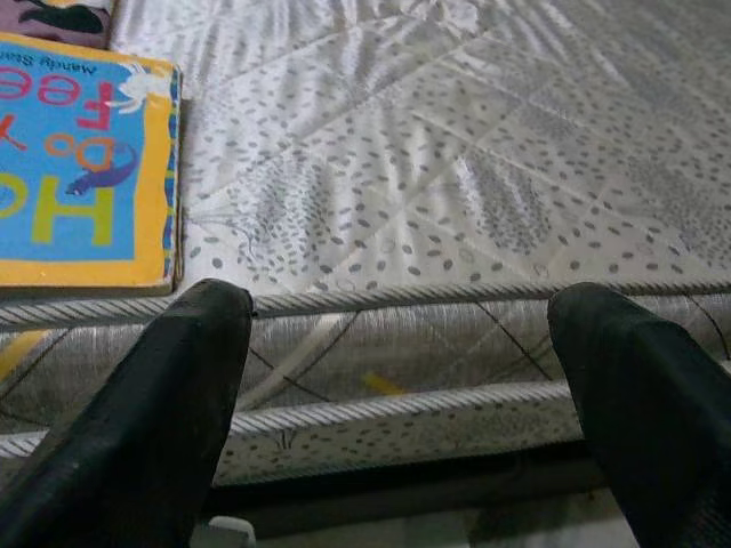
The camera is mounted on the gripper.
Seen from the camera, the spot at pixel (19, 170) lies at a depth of 26 cm.
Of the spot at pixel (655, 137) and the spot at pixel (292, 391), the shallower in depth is the spot at pixel (292, 391).
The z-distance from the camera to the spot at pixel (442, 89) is 42 cm.
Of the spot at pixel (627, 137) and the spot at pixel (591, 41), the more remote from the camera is the spot at pixel (591, 41).
